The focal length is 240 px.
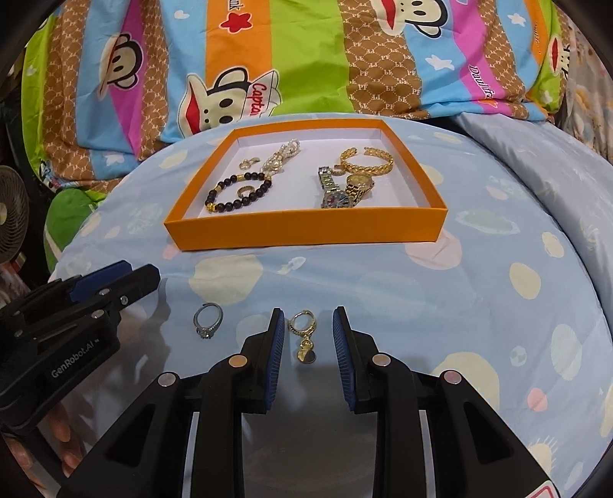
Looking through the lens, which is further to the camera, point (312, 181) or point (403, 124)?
point (403, 124)

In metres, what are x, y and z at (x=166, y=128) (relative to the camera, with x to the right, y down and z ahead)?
(-0.305, -0.281, 0.391)

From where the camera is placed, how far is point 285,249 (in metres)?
0.17

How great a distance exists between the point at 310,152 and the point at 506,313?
0.26 metres

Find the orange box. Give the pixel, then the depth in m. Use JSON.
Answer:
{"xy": [307, 228], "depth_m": 0.156}

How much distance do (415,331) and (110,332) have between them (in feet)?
0.52

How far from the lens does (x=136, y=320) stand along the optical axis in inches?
5.45

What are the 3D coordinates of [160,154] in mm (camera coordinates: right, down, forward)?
(-286, -201, 365)

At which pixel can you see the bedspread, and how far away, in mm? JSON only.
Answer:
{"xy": [383, 291], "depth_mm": 138}

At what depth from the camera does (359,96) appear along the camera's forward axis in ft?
1.17

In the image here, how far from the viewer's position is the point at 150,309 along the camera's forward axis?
0.471ft

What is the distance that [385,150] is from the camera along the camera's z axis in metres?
0.26

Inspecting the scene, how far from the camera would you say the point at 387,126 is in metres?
0.25

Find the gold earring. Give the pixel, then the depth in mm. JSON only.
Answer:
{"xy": [303, 336], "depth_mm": 124}

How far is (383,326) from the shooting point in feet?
0.41

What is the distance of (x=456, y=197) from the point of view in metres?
0.20

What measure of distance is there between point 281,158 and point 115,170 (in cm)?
47.3

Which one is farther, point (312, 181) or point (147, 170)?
point (147, 170)

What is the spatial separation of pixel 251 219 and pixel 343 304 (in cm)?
8.0

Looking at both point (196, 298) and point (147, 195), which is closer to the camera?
point (196, 298)
